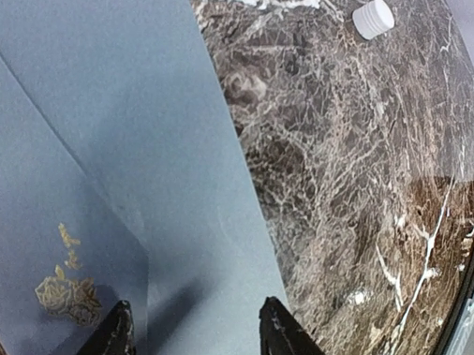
**Check the distance from my fingertips to the slate-grey envelope at (x=93, y=179).**
Looks like 0.055 m.

